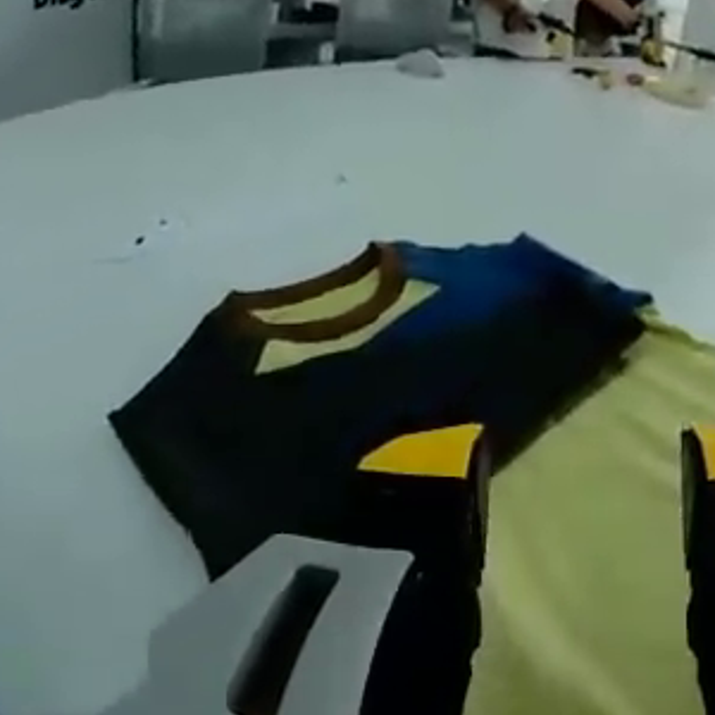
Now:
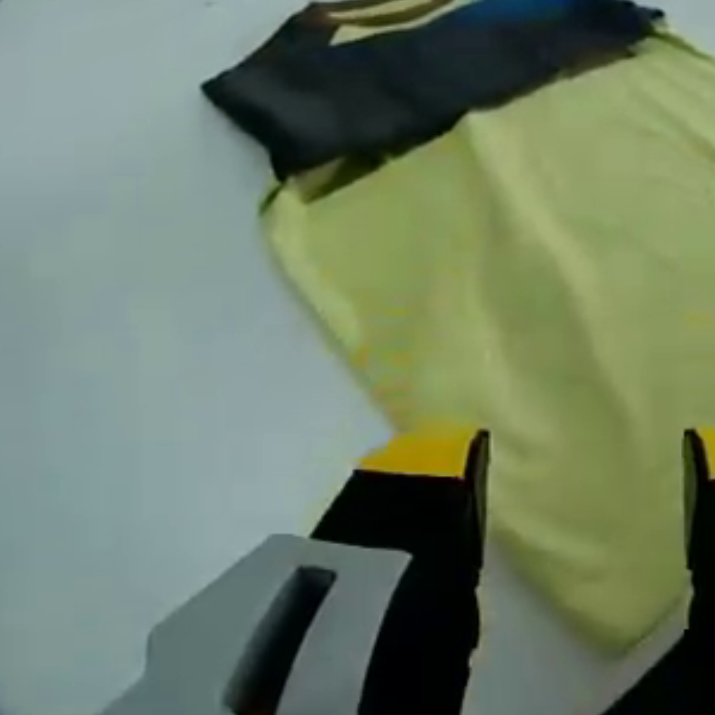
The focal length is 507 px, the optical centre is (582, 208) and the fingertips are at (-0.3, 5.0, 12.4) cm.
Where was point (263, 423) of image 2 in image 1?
out of view
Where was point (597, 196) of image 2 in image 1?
[619, 602]
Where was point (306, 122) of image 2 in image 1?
[227, 504]
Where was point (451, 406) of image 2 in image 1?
out of view
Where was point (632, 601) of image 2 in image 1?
out of view
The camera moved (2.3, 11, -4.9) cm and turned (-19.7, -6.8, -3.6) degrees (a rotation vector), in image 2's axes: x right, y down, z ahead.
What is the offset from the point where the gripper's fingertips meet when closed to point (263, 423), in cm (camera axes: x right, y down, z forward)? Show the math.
Match in image 1: out of view, so can't triangulate
Depth ≈ 14.8 cm
Right of the camera ≈ -11.8 cm
Down from the camera ≈ 7.9 cm
From the fingertips = (right, down, depth) - fingertips = (-11.8, 7.9, 14.8) - (-0.3, 5.0, 12.4) = (-11.5, 2.9, 2.4) cm
Between the fingers? no
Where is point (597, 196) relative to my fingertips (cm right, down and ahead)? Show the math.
Match in image 1: (619, 602)
Lens distortion: too large to triangulate
Depth ≈ 26.0 cm
Right of the camera = (x - centre x) · depth / focal length = (597 - 582) · 26.0 / 507 = 0.8 cm
Down from the camera = (y - centre y) · depth / focal length = (196 - 208) · 26.0 / 507 = -0.6 cm
From the fingertips = (right, down, depth) - fingertips = (0.8, -0.6, 26.0) - (-0.3, 5.0, 12.4) = (1.1, -5.6, 13.6) cm
Between the fingers? no
